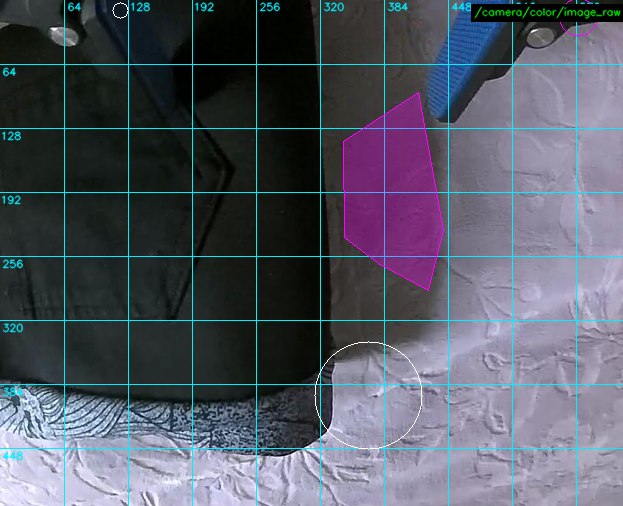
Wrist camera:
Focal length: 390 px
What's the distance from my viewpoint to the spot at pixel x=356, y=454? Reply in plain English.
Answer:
The photo places the spot at pixel x=356, y=454 at a depth of 21.8 cm.
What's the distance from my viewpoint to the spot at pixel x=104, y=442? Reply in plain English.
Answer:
The camera sees the spot at pixel x=104, y=442 at a depth of 22.6 cm.
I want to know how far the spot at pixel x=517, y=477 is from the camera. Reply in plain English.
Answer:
The spot at pixel x=517, y=477 appears at a camera distance of 23.3 cm.
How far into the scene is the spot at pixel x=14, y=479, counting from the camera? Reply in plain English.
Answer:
The z-distance from the camera to the spot at pixel x=14, y=479 is 23.6 cm.
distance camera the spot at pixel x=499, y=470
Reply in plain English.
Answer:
The distance between the lens and the spot at pixel x=499, y=470 is 23.0 cm.
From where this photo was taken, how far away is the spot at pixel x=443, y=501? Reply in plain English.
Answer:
The photo places the spot at pixel x=443, y=501 at a depth of 23.8 cm.
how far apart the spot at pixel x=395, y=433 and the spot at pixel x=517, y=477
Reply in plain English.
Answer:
The actual distance between the spot at pixel x=395, y=433 and the spot at pixel x=517, y=477 is close to 12.9 cm.
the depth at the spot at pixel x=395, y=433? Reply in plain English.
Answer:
The spot at pixel x=395, y=433 is at a depth of 20.8 cm.
